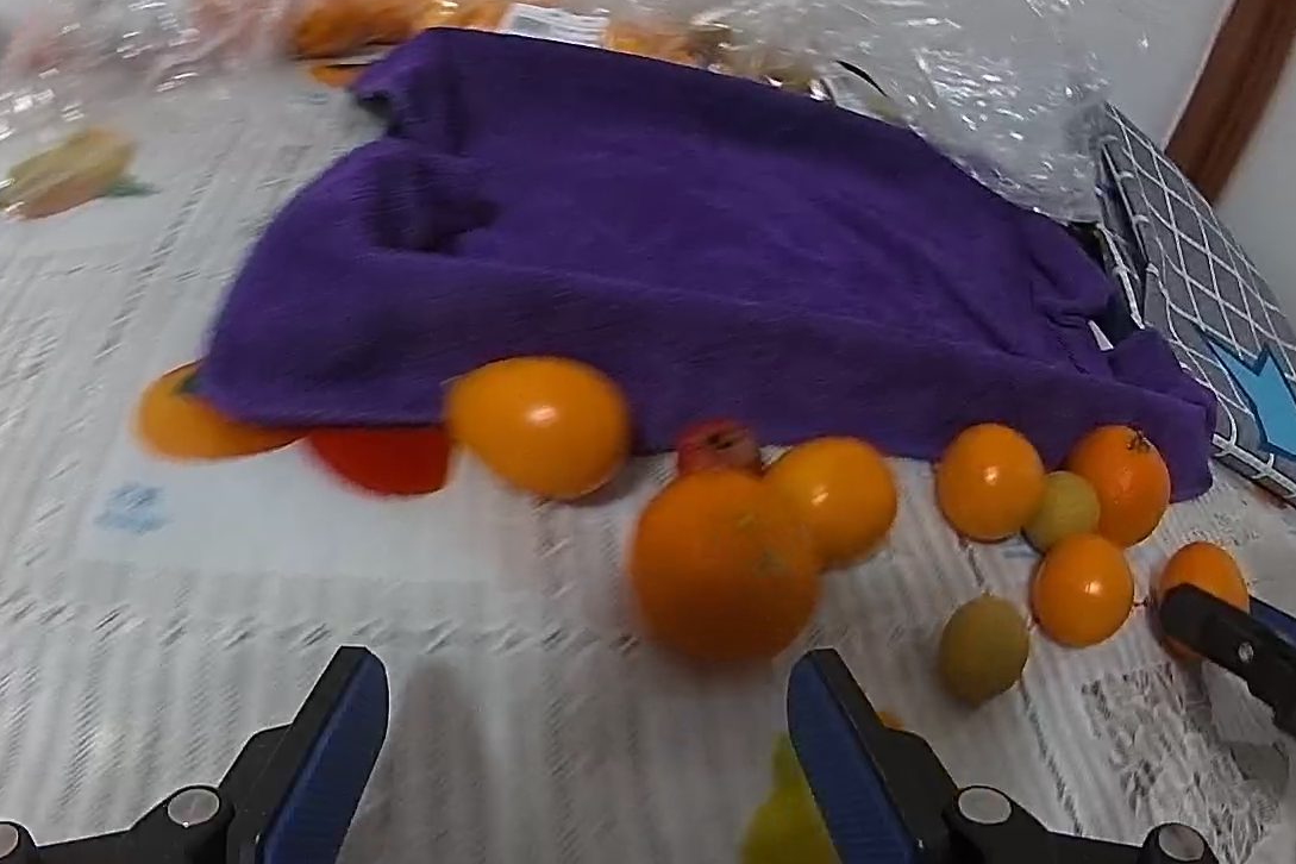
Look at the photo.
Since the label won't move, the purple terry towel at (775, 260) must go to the left in the image to meet it.
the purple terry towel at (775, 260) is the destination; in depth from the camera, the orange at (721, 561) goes farther
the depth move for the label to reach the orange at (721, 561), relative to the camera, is closer
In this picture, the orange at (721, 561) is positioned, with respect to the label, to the right.
